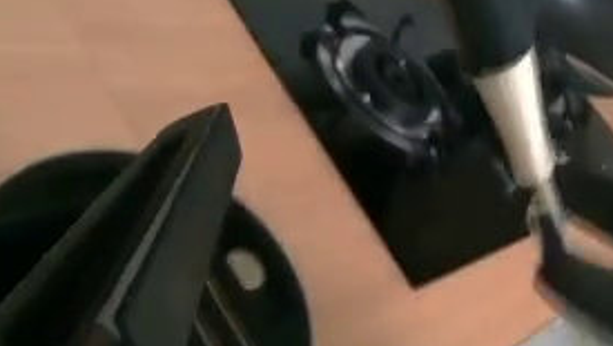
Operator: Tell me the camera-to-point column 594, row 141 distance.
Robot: 1002 millimeters
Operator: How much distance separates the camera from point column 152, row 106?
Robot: 629 millimeters
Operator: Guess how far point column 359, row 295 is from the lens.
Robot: 631 millimeters
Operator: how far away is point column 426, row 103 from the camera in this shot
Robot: 848 millimeters
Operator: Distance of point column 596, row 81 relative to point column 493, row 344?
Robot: 487 millimeters
